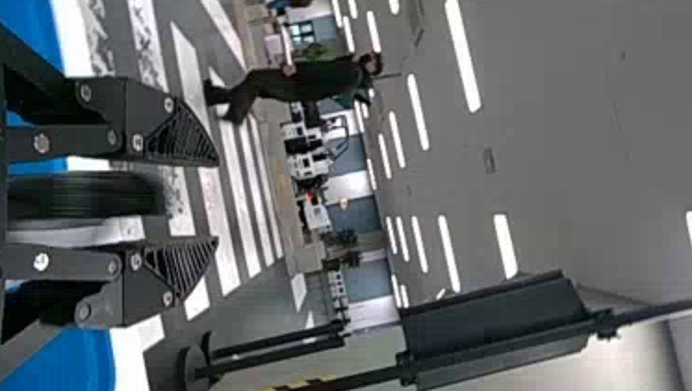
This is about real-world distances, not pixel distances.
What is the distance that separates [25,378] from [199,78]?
12.613ft

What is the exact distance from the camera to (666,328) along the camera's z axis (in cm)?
221.3

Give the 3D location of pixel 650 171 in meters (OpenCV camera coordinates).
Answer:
(1.619, -0.128, 2.130)

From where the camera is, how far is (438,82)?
5.222m

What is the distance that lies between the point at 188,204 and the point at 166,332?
37.57 inches

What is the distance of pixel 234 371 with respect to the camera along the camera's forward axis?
2.363m

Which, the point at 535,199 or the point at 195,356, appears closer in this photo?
the point at 195,356

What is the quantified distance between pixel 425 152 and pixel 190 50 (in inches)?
159.40

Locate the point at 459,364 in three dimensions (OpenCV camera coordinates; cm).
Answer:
(40.6, 60.9, 143.2)

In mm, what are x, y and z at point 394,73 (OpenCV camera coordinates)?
(893, -2280, 7514)

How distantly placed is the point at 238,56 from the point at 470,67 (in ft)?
11.250

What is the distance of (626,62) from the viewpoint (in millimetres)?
2140

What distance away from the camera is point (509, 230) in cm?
405.5

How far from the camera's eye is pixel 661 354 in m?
2.191

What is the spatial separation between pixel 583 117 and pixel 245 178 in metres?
3.407

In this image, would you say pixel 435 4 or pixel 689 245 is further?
pixel 435 4

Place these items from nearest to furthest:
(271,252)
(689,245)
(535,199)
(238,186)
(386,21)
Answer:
(689,245) → (535,199) → (238,186) → (271,252) → (386,21)

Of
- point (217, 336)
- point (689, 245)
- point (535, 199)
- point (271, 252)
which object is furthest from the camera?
point (271, 252)

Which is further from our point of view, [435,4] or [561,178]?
[435,4]

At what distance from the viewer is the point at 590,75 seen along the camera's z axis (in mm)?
2429

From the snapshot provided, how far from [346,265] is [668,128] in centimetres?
989.5

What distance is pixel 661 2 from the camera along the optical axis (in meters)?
1.869

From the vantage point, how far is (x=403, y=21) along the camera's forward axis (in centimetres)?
614.5
